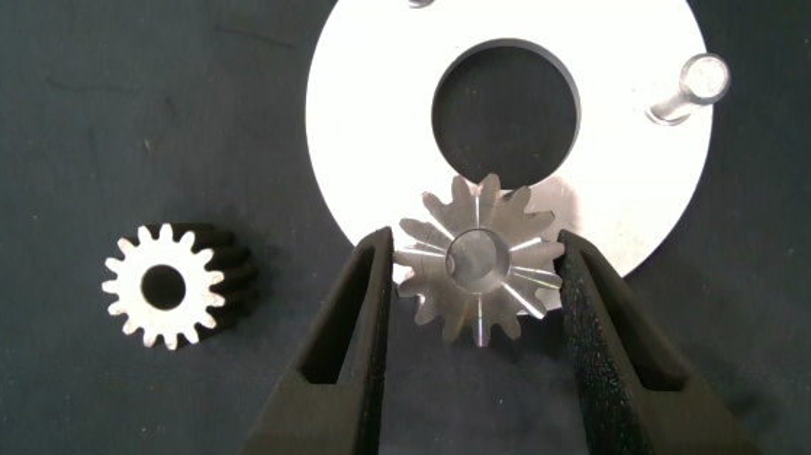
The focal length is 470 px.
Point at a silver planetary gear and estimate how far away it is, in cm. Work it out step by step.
Location: (480, 258)
Edge pixels: (472, 330), (485, 179)
Size in the image = √((485 − 472)² + (330 − 179)²) = 152 px
Physical size ≈ 3.9 cm
Depth = focal length × physical size ÷ size in the image = 470 × 3.9 ÷ 152 = 12.1 cm
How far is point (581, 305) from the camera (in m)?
0.10
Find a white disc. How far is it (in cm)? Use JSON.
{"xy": [618, 44], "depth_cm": 15.4}
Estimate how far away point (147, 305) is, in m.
0.15
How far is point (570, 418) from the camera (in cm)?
17.8
